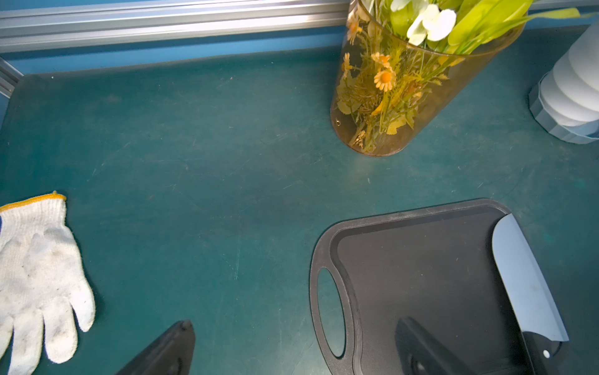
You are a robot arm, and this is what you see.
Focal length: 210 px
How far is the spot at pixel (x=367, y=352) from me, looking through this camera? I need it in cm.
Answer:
About 24.9 cm.
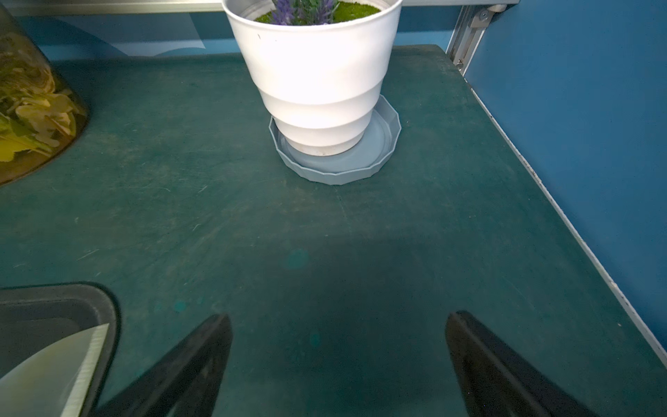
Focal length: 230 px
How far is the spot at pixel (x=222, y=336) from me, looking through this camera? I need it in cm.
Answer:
About 8.7 cm.
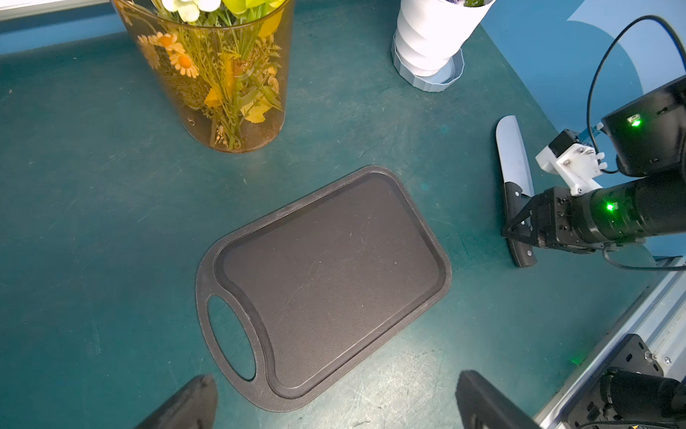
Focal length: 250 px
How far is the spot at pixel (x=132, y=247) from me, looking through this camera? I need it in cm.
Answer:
About 27.1 cm.
